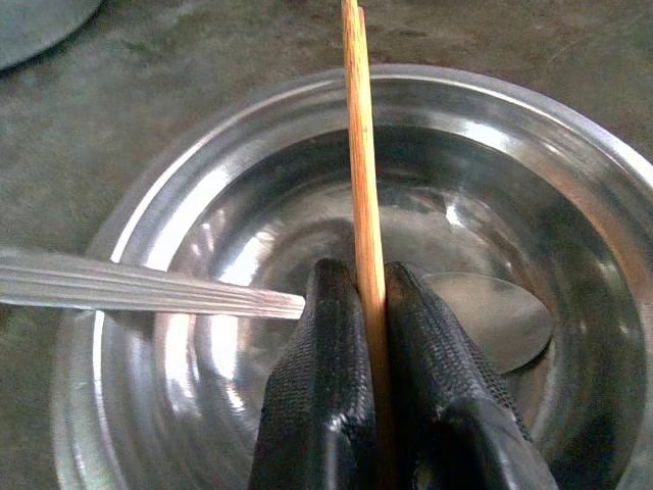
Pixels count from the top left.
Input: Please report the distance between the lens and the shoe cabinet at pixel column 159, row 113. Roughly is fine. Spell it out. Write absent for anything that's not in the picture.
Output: absent
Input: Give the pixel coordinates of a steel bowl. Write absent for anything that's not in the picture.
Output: column 571, row 204
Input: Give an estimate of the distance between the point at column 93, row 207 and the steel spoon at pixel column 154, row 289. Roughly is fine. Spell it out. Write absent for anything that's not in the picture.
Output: ten centimetres
